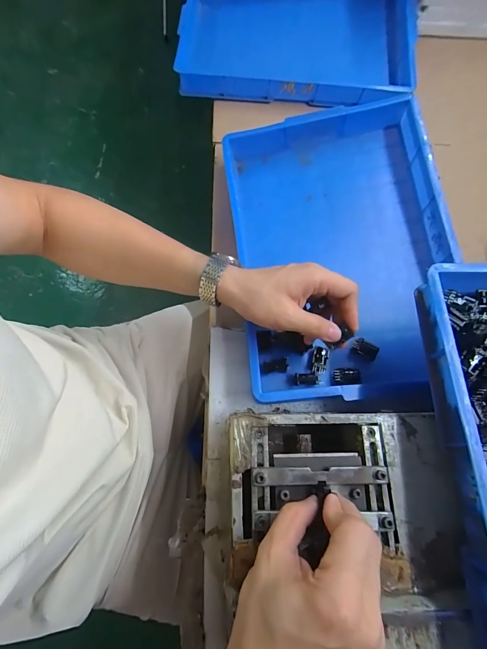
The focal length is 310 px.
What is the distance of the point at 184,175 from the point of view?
1744mm

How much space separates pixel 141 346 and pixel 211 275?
19.9cm

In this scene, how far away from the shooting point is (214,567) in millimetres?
318

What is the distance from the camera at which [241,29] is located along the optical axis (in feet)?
2.27

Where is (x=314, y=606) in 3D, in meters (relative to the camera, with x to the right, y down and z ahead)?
(0.041, 0.163, 0.178)

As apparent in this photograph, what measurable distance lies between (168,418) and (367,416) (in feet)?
0.93

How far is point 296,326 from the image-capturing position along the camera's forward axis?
11.74 inches

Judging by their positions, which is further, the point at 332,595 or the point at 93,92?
the point at 93,92

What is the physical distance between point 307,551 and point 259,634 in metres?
0.06

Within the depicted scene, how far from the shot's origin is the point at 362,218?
46.7 centimetres

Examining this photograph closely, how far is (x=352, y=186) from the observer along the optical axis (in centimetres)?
47.4

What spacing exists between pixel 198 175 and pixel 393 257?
1583 mm

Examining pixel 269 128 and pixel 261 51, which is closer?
pixel 269 128

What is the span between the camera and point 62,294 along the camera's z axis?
4.133ft

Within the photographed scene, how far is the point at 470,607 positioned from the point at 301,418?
181 mm

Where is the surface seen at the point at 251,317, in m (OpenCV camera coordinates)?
(0.008, -0.007, 0.310)

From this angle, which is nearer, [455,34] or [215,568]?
[215,568]

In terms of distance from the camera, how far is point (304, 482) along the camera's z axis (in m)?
0.27

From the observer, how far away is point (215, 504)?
0.34 m

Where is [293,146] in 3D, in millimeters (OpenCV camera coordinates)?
(79, -283, 489)

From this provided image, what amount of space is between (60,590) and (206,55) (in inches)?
41.30

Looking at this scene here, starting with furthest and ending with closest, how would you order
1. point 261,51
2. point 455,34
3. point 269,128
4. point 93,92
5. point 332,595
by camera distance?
point 93,92, point 261,51, point 455,34, point 269,128, point 332,595

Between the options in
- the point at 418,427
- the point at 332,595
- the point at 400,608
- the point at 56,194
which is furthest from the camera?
the point at 56,194
